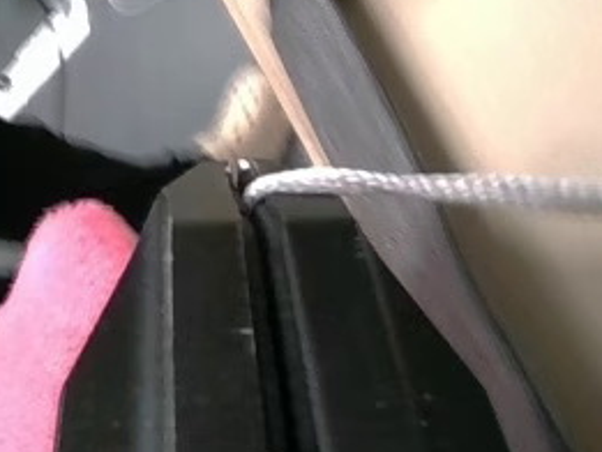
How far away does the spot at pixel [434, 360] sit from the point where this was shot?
7.0cm.
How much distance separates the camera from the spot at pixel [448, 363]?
7.0cm.
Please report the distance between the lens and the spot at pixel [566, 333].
10.9cm.
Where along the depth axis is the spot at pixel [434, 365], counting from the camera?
7.0cm.
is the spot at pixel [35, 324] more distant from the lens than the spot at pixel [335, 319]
Yes.
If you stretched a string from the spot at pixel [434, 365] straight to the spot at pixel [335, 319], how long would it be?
0.8cm.
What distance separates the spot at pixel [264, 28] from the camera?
15.7cm.
